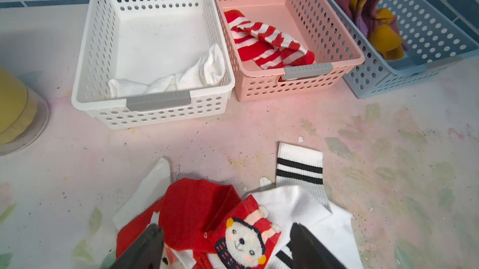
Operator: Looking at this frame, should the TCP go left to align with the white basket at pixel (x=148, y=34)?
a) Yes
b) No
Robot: a
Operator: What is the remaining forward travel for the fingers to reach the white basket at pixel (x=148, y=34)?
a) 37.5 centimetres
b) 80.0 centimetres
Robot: a
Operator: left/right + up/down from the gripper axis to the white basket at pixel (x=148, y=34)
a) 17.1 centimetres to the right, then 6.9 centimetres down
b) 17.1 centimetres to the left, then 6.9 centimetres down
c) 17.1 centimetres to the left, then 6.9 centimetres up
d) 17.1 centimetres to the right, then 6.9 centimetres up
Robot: c
